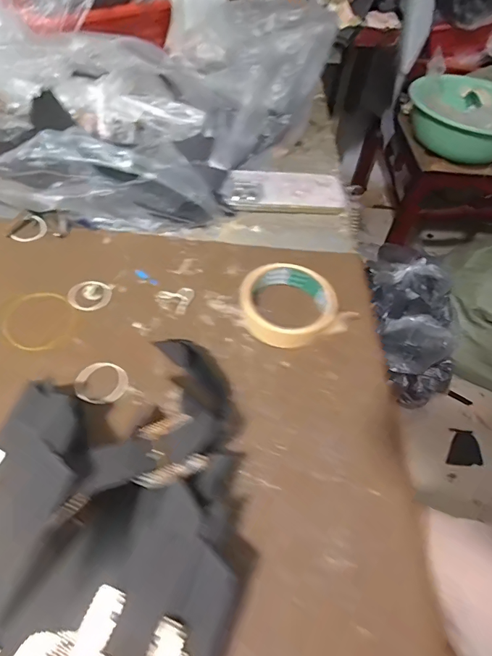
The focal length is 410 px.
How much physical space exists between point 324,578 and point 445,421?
3.289 feet

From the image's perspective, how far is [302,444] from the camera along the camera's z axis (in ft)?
1.13

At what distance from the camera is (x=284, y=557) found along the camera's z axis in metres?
0.30

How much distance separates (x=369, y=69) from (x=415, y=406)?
977mm

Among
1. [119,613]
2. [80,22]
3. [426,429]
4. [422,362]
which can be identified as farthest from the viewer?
[426,429]

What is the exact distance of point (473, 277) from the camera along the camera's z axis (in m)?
1.07

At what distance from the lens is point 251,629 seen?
27.1cm

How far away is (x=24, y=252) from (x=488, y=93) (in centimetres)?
118.3

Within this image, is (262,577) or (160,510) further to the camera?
(262,577)

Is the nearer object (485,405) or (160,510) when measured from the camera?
(160,510)

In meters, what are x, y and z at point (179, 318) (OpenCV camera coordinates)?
(-0.068, -0.011, 0.411)

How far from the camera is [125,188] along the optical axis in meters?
0.45

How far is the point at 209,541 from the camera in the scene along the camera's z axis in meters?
0.25

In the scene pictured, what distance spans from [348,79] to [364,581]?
138.0 cm

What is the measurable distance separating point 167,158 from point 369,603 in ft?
1.46

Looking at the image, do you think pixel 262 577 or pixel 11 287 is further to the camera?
pixel 11 287

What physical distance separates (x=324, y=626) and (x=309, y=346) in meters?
0.21

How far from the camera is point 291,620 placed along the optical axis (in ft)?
0.91

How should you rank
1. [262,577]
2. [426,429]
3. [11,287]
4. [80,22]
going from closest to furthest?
1. [262,577]
2. [11,287]
3. [80,22]
4. [426,429]

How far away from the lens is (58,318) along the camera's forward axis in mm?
400

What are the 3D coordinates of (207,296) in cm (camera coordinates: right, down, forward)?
(-4.1, -3.5, 43.1)

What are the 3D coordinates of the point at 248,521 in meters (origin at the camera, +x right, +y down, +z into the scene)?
(0.001, 0.141, 0.311)

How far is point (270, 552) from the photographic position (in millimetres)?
300
